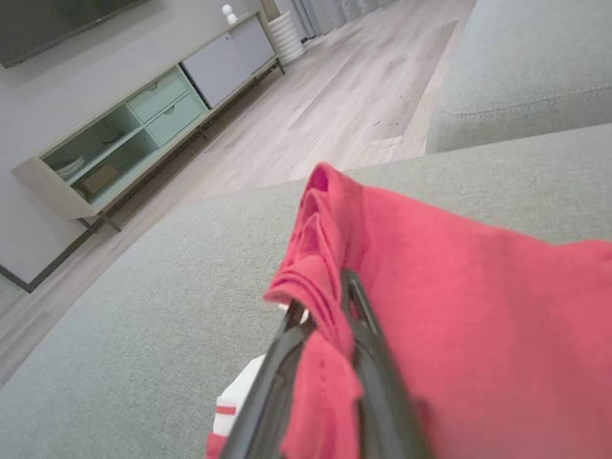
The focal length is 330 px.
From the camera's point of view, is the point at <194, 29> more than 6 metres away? no
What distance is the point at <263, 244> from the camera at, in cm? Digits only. 31.2
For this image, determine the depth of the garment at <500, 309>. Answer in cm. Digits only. 10.7
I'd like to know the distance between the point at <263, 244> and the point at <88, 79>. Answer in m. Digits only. 2.270
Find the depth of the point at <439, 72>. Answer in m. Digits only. 1.418
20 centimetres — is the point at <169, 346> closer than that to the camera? no
